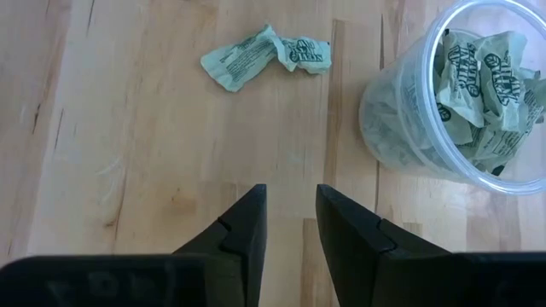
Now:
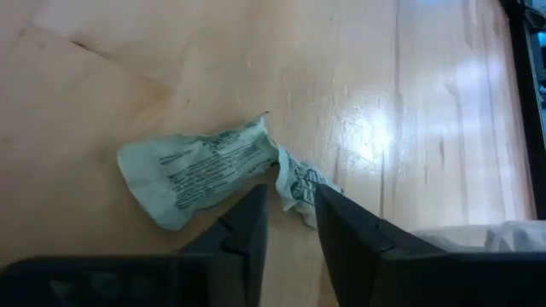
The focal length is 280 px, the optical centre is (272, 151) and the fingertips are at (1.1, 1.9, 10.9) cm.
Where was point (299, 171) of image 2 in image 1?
[292, 45]
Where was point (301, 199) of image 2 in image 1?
[298, 60]
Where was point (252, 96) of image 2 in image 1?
[263, 3]
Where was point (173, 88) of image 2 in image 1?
[217, 6]
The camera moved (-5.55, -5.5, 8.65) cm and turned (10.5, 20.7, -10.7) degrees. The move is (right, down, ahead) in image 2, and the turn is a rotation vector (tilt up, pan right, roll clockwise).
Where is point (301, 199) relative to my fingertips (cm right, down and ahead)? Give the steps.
Match in image 1: (298, 60)
Lens distortion: small
Without the rotation = (298, 60) rotated by (-10.5, -20.7, 10.7) degrees = (208, 110)
Parallax in x = 208 - 301 = -93 px
Pixels from centre = 208 - 272 = -64 px
Depth = (focal length × move right - pixels from centre × move ahead) / parallax = (280 × (-5.55) - (-64) × 8.65) / (-93) = (-1554 - (-553.6)) / (-93) = -1000.4 / (-93) = 10.8 cm
Right of the camera = (x - centre x) × depth / focal length = (301 - 272) × 10.8 / 280 = 1.1 cm
Down from the camera = (y - centre y) × depth / focal length = (199 - 151) × 10.8 / 280 = 1.9 cm
Offset = (right, down, depth) - fingertips = (1.1, 1.9, 10.8) - (1.1, 1.9, 10.9) = (0.0, 0.0, -0.1) cm
Between the fingers? yes
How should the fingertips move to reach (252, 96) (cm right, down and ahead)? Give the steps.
Match in image 1: (263, 3)
Lens distortion: small
Without the rotation = (263, 3) rotated by (-10.5, -20.7, 10.7) degrees = (185, 48)
Parallax in x = 185 - 252 = -67 px
Pixels from centre = 185 - 272 = -87 px
Depth = (focal length × move right - pixels from centre × move ahead) / parallax = (280 × (-5.55) - (-87) × 8.65) / (-67) = (-1554 - (-752.55)) / (-67) = -801.45 / (-67) = 12.0 cm
Right of the camera = (x - centre x) × depth / focal length = (252 - 272) × 12.0 / 280 = -0.9 cm
Down from the camera = (y - centre y) × depth / focal length = (96 - 151) × 12.0 / 280 = -2.4 cm
Offset = (right, down, depth) - fingertips = (-0.9, -2.4, 12.0) - (1.1, 1.9, 10.9) = (-2.0, -4.3, 1.1) cm
Between the fingers? no
